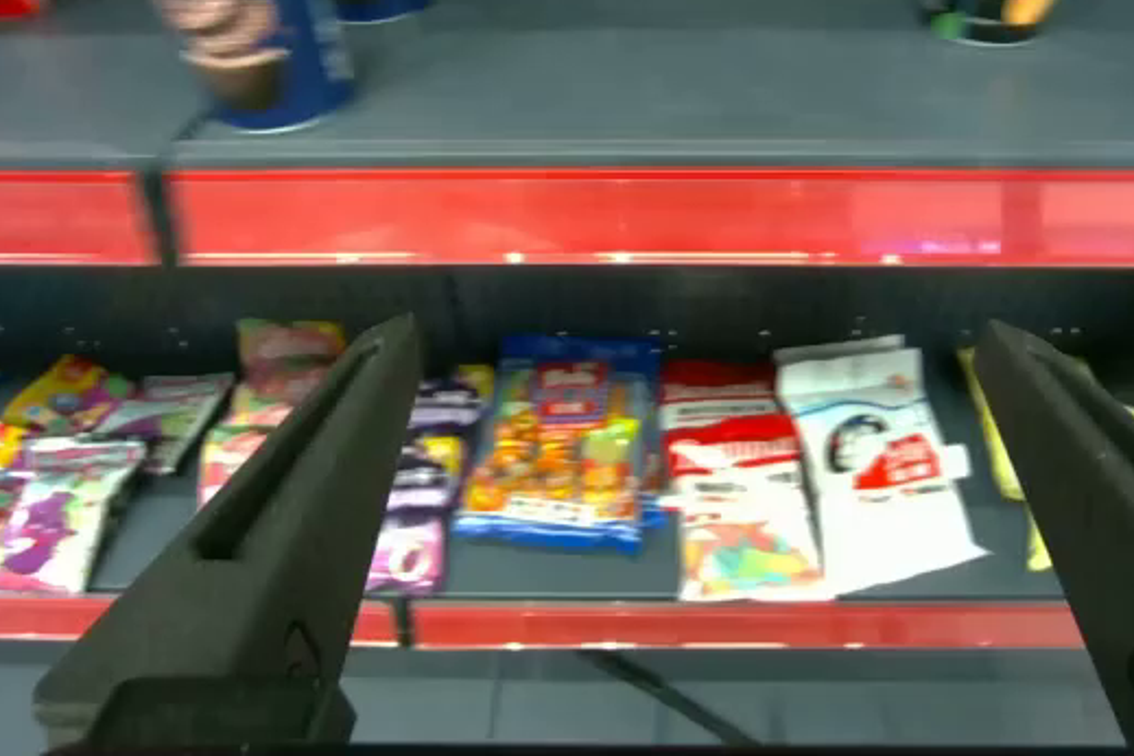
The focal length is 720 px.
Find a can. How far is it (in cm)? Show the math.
Position in the image: (988, 5)
Edge pixels: (923, 7), (1052, 7)
Apparent size = 1052 - 923 = 129 px
Actual size ≈ 6.8 cm
Distance from the camera = focal length * actual size / apparent size = 720 * 6.8 / 129 = 38.0 cm
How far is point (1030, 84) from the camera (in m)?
0.349
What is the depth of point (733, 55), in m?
0.379
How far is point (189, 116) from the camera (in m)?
0.333
